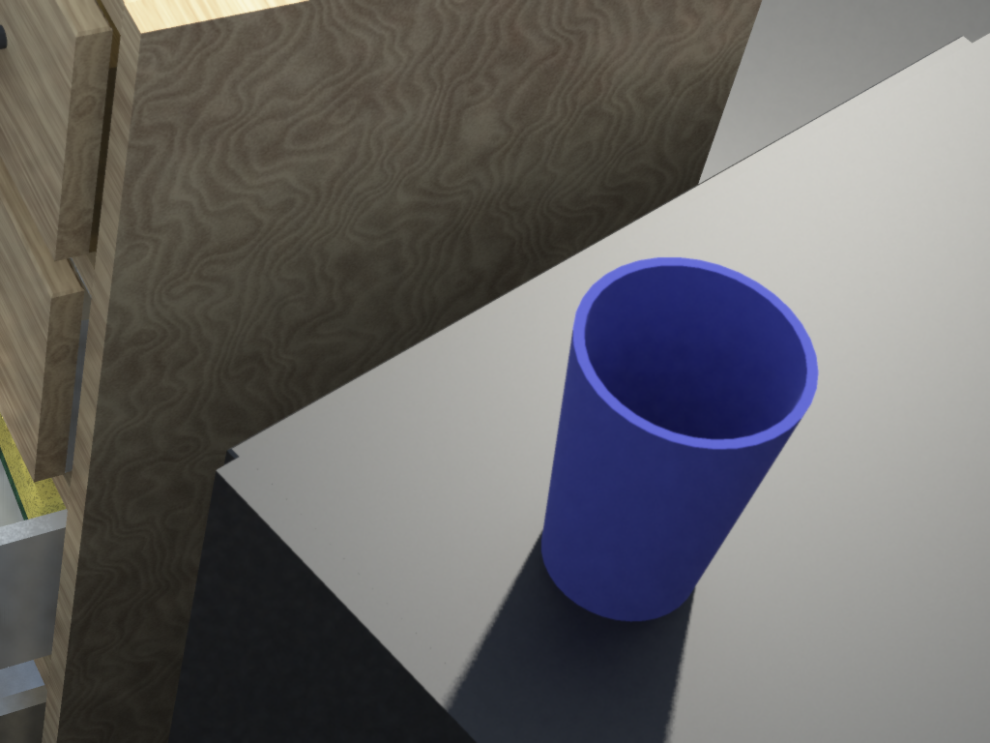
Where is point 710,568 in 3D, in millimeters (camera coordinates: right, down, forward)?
(62, 57, 773)

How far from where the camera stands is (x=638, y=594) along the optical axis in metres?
0.743

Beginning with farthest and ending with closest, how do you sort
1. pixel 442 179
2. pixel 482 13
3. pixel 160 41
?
pixel 442 179
pixel 482 13
pixel 160 41

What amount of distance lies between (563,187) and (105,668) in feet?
0.905

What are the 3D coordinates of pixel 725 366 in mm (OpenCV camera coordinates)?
(64, -1, 740)

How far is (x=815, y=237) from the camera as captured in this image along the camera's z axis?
0.870m

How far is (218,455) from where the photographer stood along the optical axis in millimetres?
985

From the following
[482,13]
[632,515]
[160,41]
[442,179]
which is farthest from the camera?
[442,179]

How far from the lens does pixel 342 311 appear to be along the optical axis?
0.953 meters

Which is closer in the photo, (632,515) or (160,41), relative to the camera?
(632,515)

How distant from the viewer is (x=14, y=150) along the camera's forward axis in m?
0.902

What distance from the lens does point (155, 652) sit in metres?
1.069

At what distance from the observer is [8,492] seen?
1121 mm

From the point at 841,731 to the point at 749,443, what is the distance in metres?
0.105

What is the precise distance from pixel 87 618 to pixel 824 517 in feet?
1.143

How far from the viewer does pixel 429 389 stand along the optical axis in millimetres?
797

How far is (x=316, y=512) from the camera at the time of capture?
2.491 feet

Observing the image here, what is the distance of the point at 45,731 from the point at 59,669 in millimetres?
53

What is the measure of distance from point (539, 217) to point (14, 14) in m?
0.207

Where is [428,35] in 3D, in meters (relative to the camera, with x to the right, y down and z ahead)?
(-0.021, -0.108, 0.860)

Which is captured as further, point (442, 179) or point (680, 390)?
point (442, 179)

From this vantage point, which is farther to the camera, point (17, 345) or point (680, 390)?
point (17, 345)

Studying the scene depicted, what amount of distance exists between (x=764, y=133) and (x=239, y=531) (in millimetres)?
844
